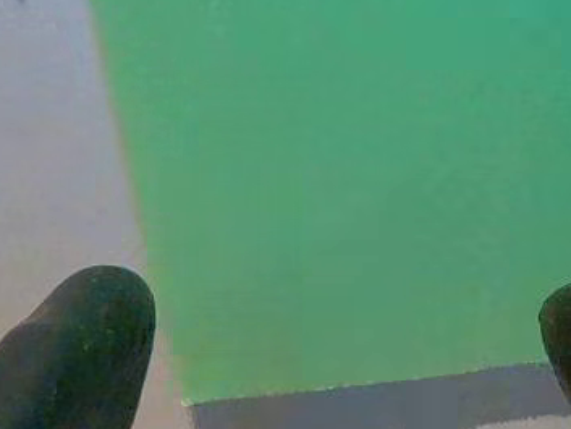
[request] So how far away from us is the spot at pixel (x=369, y=78) in this picture? Use millimeters. No need to be exact.
[reply] 282
[request] Quick one: depth of the spot at pixel (x=240, y=44)? Use millimeters. No need to be exact.
[reply] 271
[request] Is the spot at pixel (x=298, y=219) nearer the camera than the spot at pixel (x=256, y=42) is?
[reply] no
[request] From the camera's point of view, which is nearer: the spot at pixel (x=304, y=416) or the spot at pixel (x=264, y=123)?
[reply] spot at pixel (x=264, y=123)
[request] Please report the distance between the lens and the spot at pixel (x=214, y=159). Use millimeters. No need to be exact.
[reply] 296
